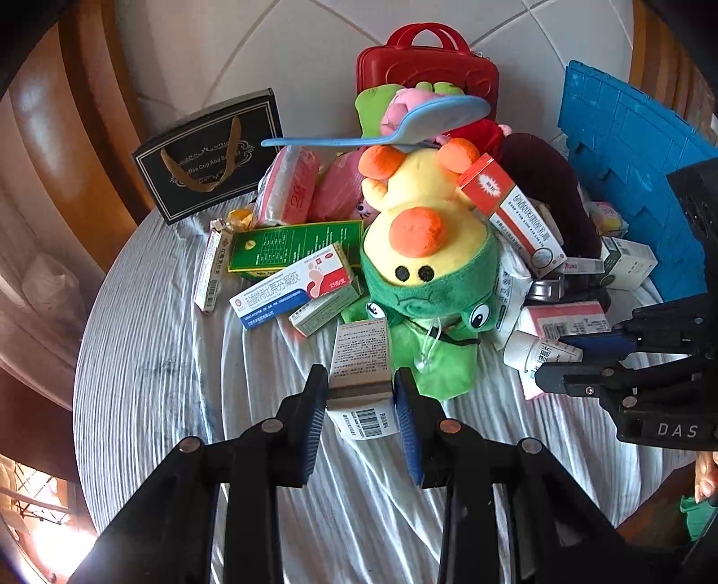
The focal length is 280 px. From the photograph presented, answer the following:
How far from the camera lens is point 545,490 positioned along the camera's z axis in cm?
4.6

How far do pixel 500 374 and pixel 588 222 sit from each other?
225 millimetres

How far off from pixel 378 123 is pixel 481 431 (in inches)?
17.43

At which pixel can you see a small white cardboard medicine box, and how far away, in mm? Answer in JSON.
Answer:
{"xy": [362, 360], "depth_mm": 132}

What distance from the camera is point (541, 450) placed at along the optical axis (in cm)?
6.1

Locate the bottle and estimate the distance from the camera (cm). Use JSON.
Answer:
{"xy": [536, 353], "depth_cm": 13.8}

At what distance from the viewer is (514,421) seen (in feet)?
0.721

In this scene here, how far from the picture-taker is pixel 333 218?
32.5 centimetres

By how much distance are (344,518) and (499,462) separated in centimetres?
19.1

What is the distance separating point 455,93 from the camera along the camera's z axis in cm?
34.4

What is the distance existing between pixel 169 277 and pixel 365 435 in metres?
0.405

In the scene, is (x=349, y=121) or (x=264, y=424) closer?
(x=264, y=424)

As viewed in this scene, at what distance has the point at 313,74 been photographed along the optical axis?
0.484 metres

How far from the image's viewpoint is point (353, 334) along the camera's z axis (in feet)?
0.491

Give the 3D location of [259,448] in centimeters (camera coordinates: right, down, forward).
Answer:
(-2.9, 4.2, 6.9)

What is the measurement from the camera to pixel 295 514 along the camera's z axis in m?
0.188

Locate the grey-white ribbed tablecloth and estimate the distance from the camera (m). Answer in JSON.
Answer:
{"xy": [157, 360], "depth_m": 0.285}

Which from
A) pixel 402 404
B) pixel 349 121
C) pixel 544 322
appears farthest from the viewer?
pixel 349 121

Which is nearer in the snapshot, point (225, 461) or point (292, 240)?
point (225, 461)

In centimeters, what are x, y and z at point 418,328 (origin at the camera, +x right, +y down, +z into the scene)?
(6.0, 2.4, 27.3)
